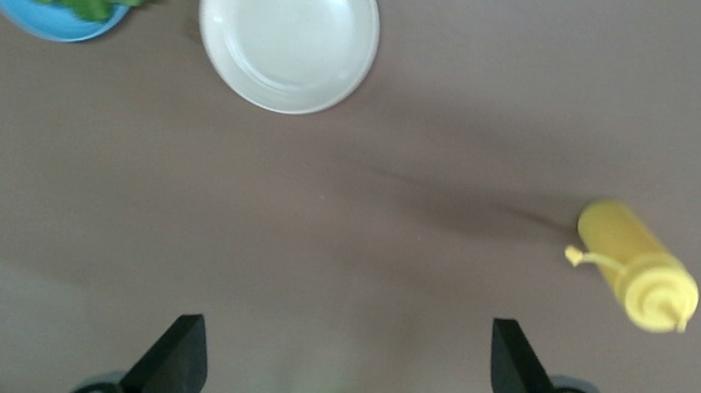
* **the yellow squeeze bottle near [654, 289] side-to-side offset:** 25 cm to the right
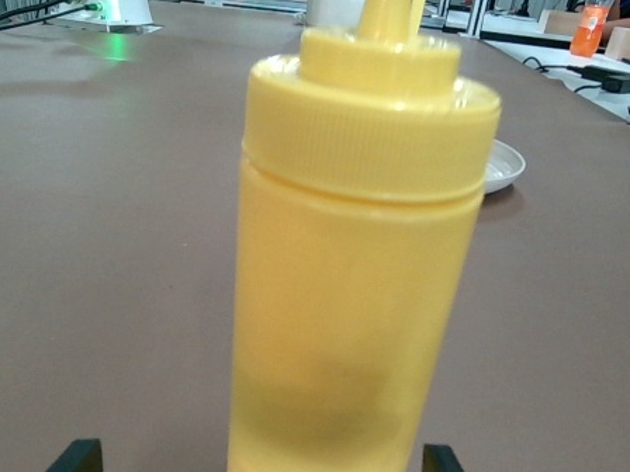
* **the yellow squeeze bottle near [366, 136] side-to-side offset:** 2 cm to the right
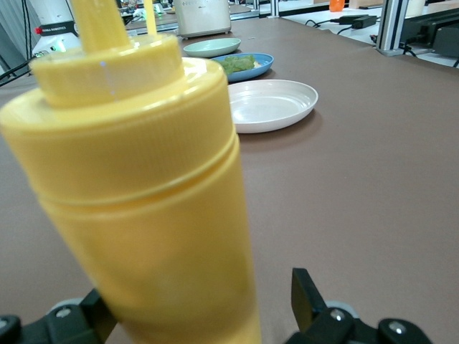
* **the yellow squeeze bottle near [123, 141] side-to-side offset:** 2 cm to the left
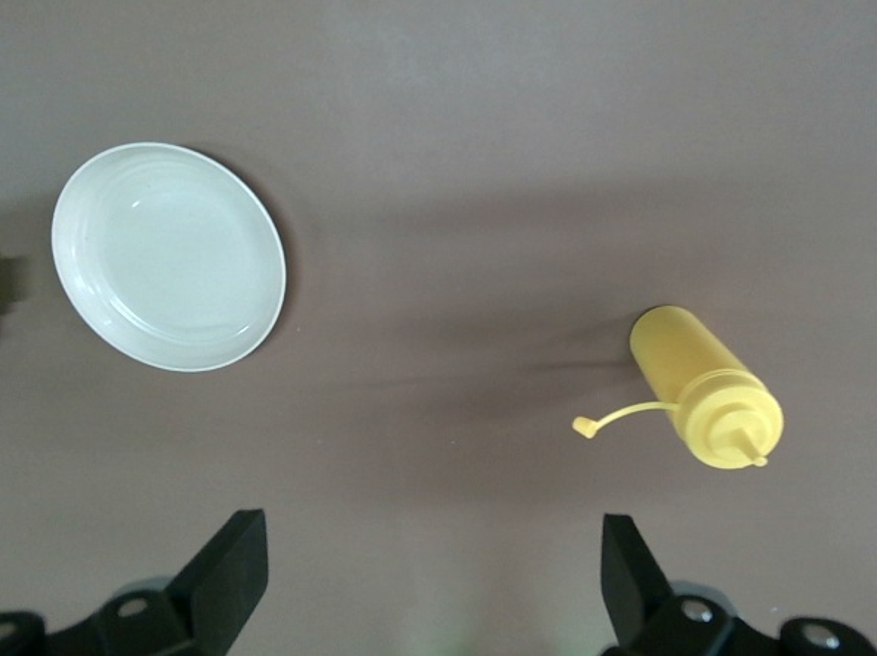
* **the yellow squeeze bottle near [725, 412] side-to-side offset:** 17 cm to the right
